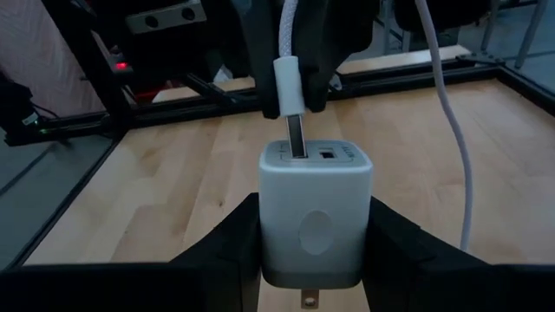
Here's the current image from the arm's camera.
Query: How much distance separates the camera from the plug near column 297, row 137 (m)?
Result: 0.085
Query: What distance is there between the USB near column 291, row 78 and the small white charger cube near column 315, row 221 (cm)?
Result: 4.2
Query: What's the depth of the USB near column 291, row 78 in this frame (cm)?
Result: 8.3
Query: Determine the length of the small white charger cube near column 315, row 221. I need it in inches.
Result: 1.8
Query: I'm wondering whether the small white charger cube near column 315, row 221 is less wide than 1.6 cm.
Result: No.
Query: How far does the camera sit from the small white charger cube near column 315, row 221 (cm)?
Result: 7.9
